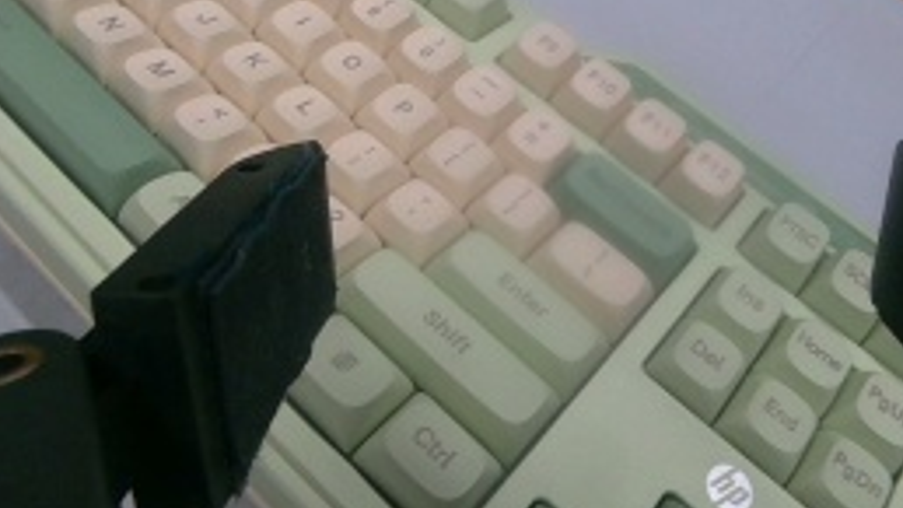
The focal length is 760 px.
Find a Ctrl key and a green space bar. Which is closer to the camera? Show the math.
Ctrl key: at (425, 460), depth ~ 13.7 cm
Green space bar: at (96, 138), depth ~ 16.0 cm
Depths: 13.7 < 16.0
Answer: Ctrl key
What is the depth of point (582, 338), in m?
0.162
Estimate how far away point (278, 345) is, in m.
0.082
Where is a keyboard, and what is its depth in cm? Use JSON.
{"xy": [614, 401], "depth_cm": 16.1}
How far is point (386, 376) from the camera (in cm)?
14.4
